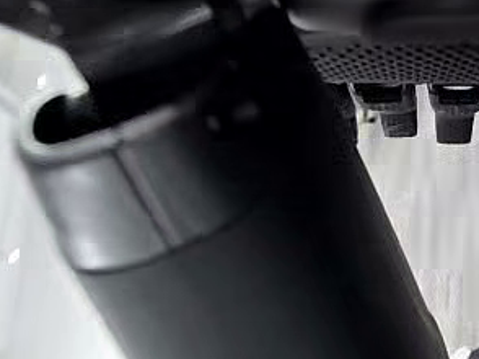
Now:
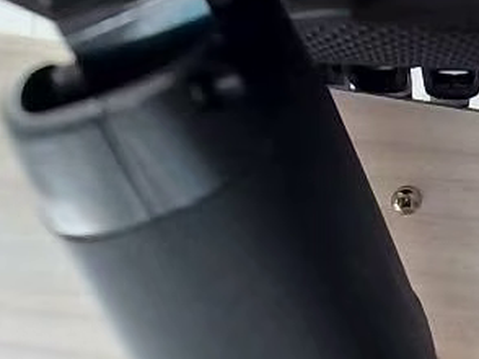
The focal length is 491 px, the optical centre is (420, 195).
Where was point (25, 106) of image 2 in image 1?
on the gripper
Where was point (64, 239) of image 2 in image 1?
on the gripper
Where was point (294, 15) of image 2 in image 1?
on the gripper
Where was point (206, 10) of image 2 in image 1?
moved
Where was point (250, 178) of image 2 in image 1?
on the gripper
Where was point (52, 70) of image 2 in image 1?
on the gripper
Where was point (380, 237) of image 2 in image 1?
on the gripper
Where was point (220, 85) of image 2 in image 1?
on the gripper
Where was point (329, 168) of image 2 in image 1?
on the gripper
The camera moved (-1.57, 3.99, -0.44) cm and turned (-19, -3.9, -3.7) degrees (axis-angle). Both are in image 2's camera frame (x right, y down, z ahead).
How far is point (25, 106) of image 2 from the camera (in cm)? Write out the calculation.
Same point in image 1: it moves with the camera, so can't triangulate
Depth by eye ≈ 4.9 cm
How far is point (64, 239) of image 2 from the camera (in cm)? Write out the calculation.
Same point in image 1: it moves with the camera, so can't triangulate
Depth by eye ≈ 5.0 cm
